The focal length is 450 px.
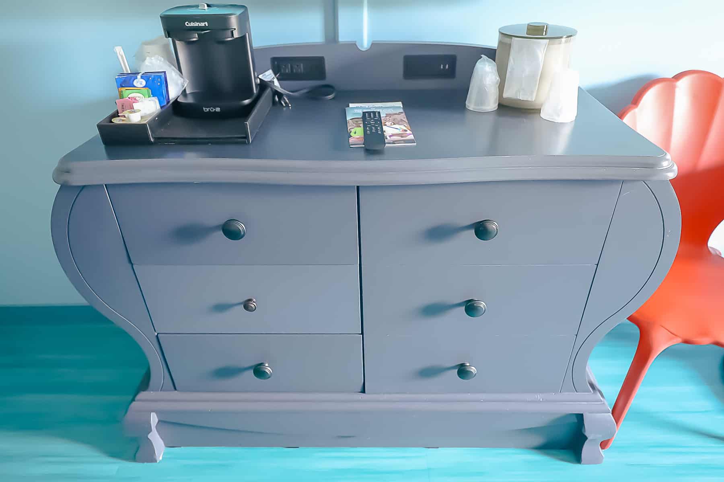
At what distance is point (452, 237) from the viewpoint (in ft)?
2.95

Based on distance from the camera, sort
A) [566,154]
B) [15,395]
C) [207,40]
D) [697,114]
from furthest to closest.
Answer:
[15,395] > [697,114] > [207,40] > [566,154]

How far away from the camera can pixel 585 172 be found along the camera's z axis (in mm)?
810

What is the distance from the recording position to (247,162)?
0.82 meters

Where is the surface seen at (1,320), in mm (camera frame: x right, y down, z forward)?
(-1343, 297, 1688)

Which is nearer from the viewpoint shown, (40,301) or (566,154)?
(566,154)

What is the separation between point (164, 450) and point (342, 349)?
635 mm

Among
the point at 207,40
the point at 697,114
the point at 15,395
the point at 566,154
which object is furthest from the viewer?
the point at 15,395

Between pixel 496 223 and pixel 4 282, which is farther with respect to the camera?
pixel 4 282

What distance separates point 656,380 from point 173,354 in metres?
1.43

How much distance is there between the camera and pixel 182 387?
1.15 meters

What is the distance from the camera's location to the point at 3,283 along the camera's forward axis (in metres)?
1.64

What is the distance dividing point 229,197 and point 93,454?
3.03 feet

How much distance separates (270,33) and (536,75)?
722 mm

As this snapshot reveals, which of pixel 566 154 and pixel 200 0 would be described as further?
pixel 200 0

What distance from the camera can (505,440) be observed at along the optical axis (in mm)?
1232

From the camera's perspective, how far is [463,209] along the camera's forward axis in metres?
0.87

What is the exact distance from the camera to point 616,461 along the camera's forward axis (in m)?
1.21

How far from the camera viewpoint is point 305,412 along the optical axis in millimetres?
1143

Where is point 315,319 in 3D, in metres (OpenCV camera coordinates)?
(-0.10, 0.18, 1.02)

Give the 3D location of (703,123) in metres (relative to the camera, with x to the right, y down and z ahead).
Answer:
(0.91, -0.31, 1.21)

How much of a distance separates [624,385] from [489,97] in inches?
32.0

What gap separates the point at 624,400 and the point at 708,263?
440mm
